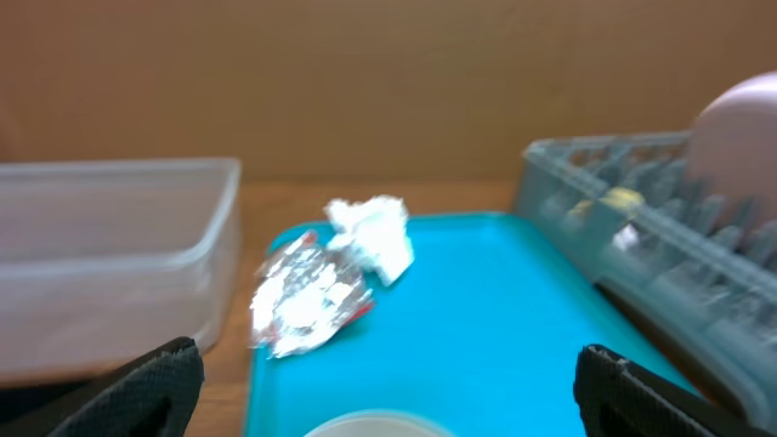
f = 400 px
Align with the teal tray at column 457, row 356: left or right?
Right

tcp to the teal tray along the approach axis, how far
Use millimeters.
Approximately 165 mm

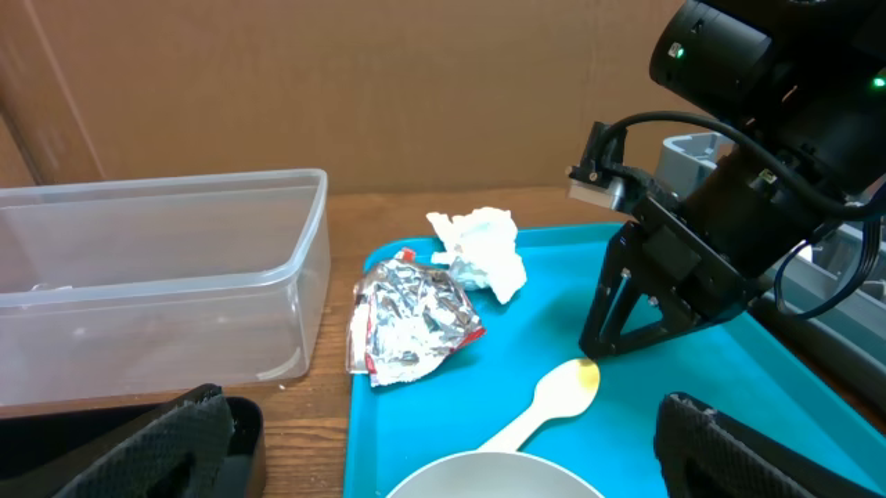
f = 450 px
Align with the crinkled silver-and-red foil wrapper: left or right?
Left

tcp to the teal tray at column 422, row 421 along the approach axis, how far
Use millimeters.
Approximately 141 mm

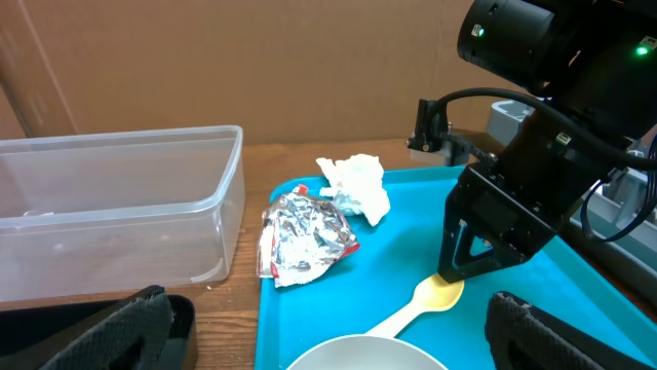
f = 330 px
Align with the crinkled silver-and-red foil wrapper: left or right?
Left

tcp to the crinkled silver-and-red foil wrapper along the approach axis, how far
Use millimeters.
Approximately 190 mm

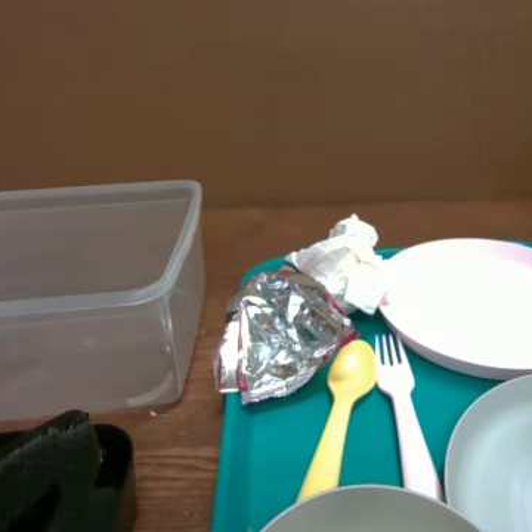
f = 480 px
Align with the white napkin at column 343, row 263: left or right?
Right

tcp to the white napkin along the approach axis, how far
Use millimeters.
Approximately 269 mm

